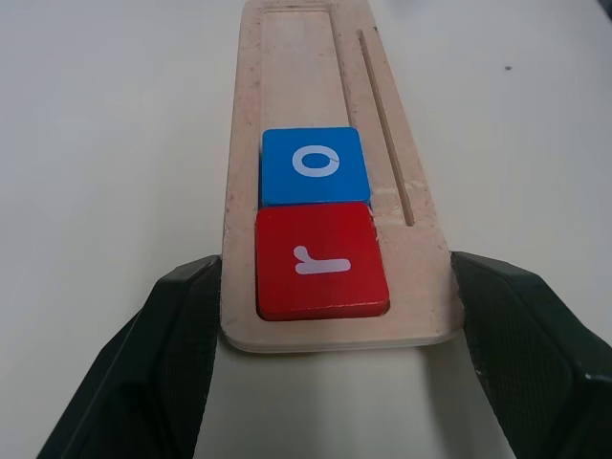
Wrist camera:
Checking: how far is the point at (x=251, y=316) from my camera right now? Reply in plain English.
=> It's roughly 9.3 cm from the lens.
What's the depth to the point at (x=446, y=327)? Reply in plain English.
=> Roughly 9.2 cm from the viewpoint.
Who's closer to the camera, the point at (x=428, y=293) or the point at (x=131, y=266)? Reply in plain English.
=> The point at (x=428, y=293) is closer.
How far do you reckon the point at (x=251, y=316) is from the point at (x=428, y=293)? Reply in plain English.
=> Straight line: 4.6 cm.
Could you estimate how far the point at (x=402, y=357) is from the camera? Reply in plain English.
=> It's 10.1 cm away.
